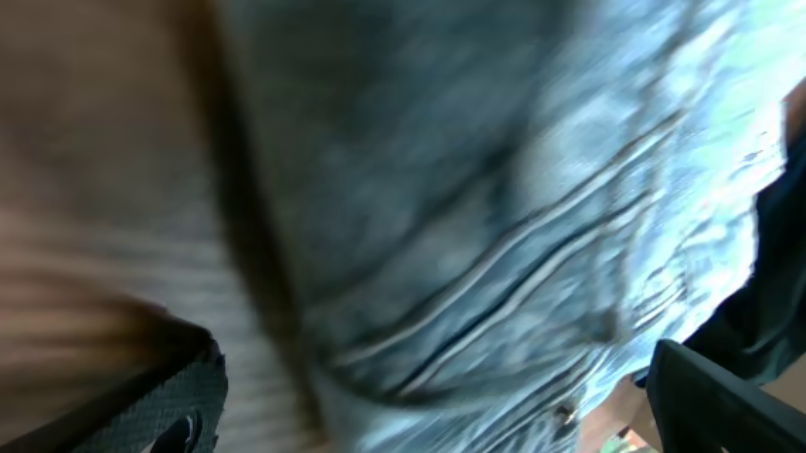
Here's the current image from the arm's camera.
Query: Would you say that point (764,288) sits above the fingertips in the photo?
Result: Yes.
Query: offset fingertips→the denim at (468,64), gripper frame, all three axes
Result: You'd move 0.6 cm right, 6.0 cm up and 0.3 cm forward.
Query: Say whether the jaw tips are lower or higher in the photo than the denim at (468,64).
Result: In the photo, the jaw tips appear lower than the denim at (468,64).
